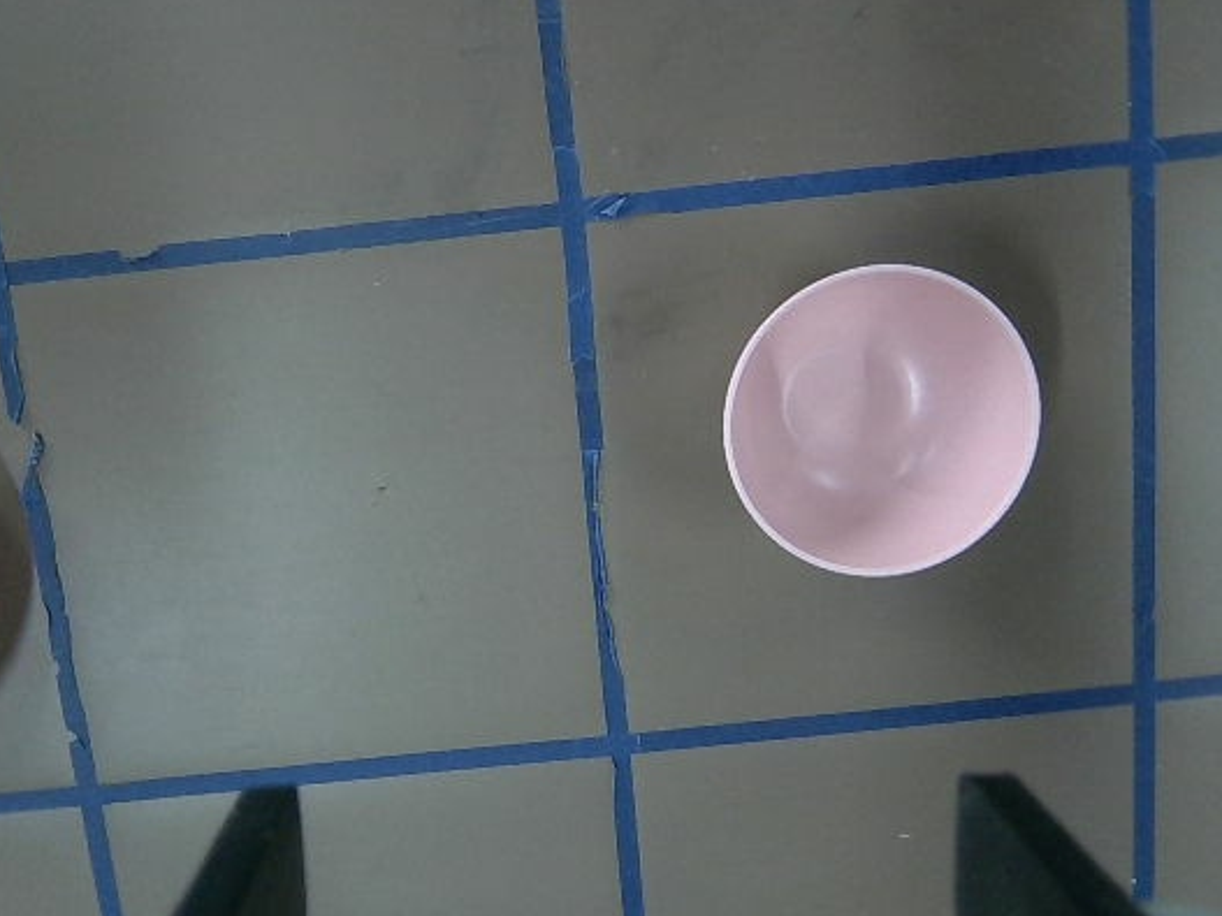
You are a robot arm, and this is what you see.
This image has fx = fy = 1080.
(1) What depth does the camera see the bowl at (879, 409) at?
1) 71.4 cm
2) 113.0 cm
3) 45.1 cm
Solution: 3
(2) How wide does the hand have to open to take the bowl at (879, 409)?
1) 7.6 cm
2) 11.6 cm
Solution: 2
